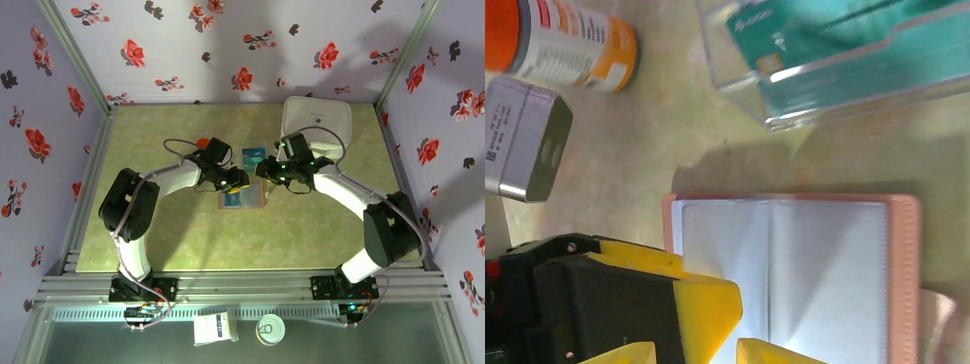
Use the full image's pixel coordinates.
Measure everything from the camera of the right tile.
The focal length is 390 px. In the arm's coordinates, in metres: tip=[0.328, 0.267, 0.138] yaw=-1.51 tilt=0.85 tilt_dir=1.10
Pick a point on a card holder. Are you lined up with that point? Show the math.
Card holder: pixel (805, 286)
Going straight down, the gripper lands at: (873, 276)
Offset right in the image ~ -0.032 m
Offset up in the image ~ -0.009 m
Image right, in the arm's axes = (cos(yaw), sin(yaw)) = (cos(-1.51), sin(-1.51)) = (0.061, -0.998)
Image up, in the arm's axes = (-sin(yaw), cos(yaw)) = (0.998, 0.061)
Move = offset right * image right + offset up * image up = -0.032 * (0.061, -0.998) + (-0.009) * (0.998, 0.061) = (-0.011, 0.031) m
Target = tip + move = (0.328, 0.267) + (-0.011, 0.031) = (0.317, 0.298) m
Distance to move = sqrt((-0.011)**2 + 0.031**2) = 0.033 m
Lined up (within 0.02 m)? 0.033 >= 0.02, so no
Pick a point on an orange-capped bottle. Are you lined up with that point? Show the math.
Orange-capped bottle: pixel (547, 36)
Going straight down, the gripper lands at: (873, 276)
Offset right in the image ~ -0.159 m
Offset up in the image ~ 0.134 m
Image right, in the arm's axes = (cos(yaw), sin(yaw)) = (cos(-1.51), sin(-1.51)) = (0.061, -0.998)
Image up, in the arm's axes = (-sin(yaw), cos(yaw)) = (0.998, 0.061)
Move = offset right * image right + offset up * image up = -0.159 * (0.061, -0.998) + 0.134 * (0.998, 0.061) = (0.124, 0.167) m
Target = tip + move = (0.328, 0.267) + (0.124, 0.167) = (0.452, 0.434) m
Distance to move = sqrt(0.124**2 + 0.167**2) = 0.208 m
Lined up (within 0.02 m)? 0.208 >= 0.02, so no
